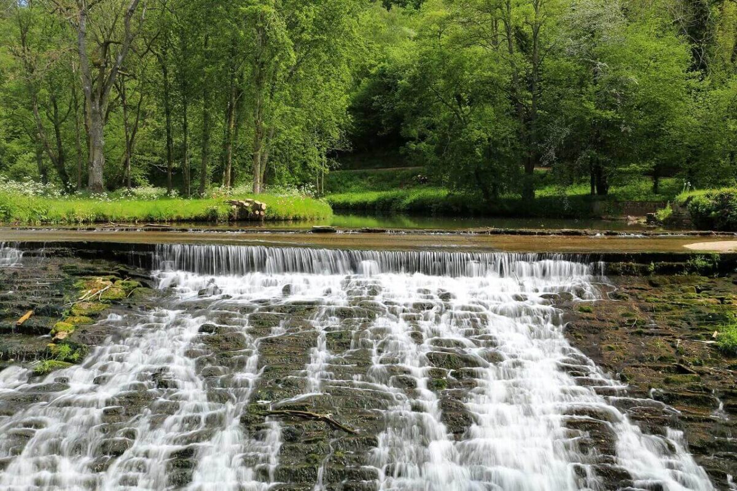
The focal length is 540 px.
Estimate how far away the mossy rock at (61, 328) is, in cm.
819.5
